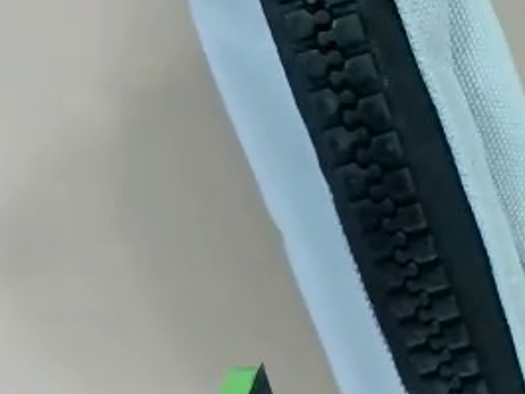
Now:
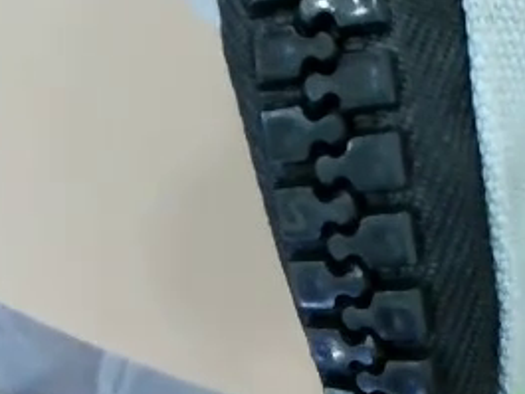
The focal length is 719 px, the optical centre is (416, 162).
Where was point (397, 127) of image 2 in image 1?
moved
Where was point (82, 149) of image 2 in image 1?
[70, 207]
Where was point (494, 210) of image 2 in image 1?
moved
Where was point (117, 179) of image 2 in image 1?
[122, 259]
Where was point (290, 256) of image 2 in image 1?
on the gripper
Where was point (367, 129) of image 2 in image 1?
moved
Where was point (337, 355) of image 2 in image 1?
on the gripper
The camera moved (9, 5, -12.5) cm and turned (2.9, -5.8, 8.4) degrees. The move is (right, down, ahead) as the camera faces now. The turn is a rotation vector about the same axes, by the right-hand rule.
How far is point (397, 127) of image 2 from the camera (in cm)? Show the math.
Same point in image 1: it moved, so can't triangulate
Depth by eye: about 7.0 cm
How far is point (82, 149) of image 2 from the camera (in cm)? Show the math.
Same point in image 1: (70, 207)
Lens distortion: too large to triangulate
Depth by eye: about 36.2 cm
